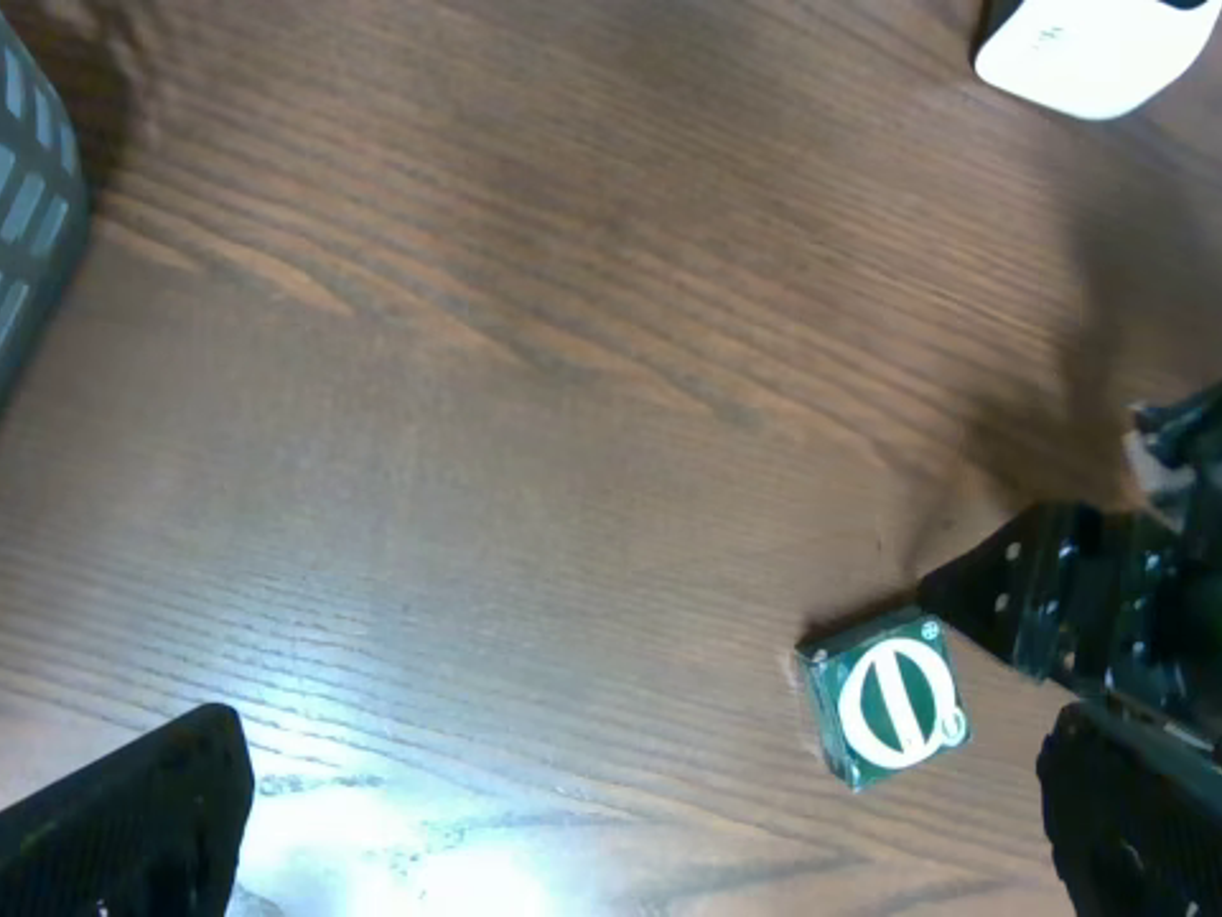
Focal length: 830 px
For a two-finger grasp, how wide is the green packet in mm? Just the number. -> 63
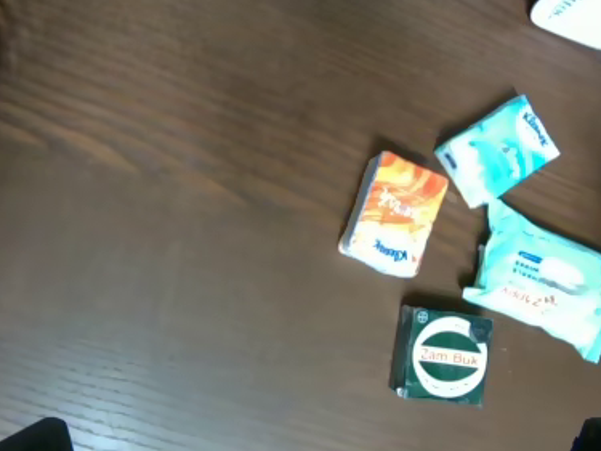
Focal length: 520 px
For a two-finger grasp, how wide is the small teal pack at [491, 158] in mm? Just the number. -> 50
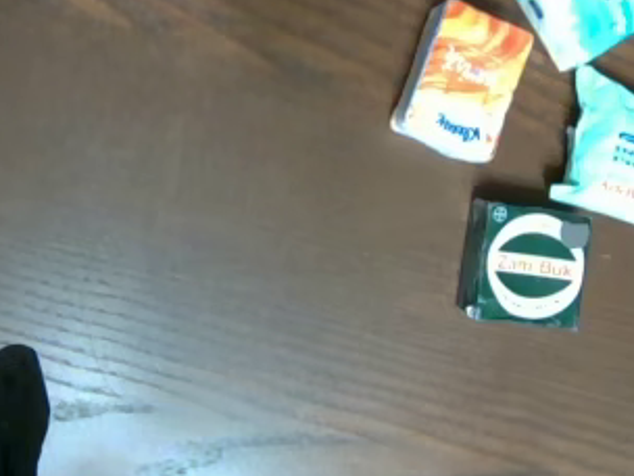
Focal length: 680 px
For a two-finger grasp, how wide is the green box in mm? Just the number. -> 66
